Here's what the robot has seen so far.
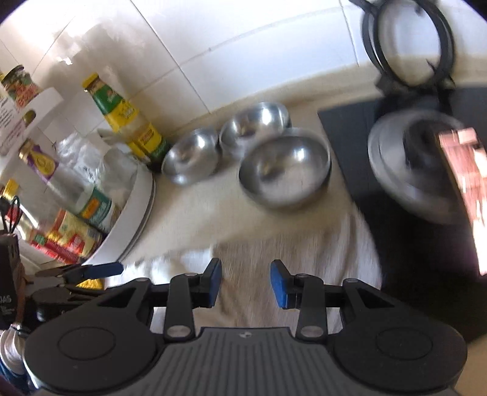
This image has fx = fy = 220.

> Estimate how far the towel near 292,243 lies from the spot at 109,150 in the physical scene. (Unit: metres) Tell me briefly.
Straight line: 0.431 m.
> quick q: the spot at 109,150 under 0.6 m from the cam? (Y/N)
Y
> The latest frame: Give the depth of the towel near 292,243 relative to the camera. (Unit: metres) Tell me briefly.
Maybe 0.254 m.
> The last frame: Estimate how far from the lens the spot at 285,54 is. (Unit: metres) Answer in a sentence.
I'd estimate 0.343 m.
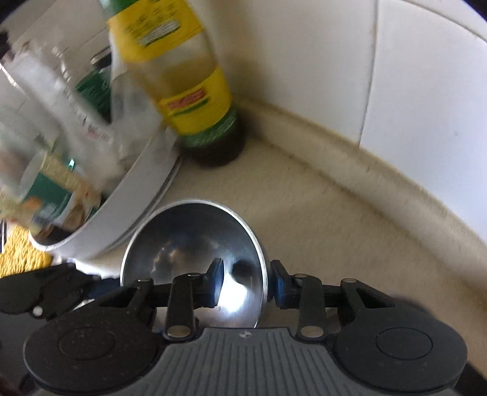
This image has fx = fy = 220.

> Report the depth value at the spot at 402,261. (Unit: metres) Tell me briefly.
About 0.154 m.
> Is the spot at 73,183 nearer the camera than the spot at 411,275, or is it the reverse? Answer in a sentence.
That would be the spot at 411,275.
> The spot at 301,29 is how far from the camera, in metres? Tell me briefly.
Roughly 0.108 m.
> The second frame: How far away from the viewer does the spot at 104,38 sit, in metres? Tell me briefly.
Close to 0.268 m.
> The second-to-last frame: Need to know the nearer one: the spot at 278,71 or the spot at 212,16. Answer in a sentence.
Pretty sure it's the spot at 212,16.
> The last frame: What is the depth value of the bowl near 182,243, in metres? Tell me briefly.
0.171 m or so.
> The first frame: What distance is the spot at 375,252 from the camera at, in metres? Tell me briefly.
Around 0.197 m.
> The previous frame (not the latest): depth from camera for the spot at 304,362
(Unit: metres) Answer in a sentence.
The camera is 0.045 m from the spot at 304,362.
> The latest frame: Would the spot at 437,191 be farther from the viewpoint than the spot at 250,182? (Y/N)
N
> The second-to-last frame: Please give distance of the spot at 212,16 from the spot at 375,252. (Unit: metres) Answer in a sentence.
I get 0.425 m.
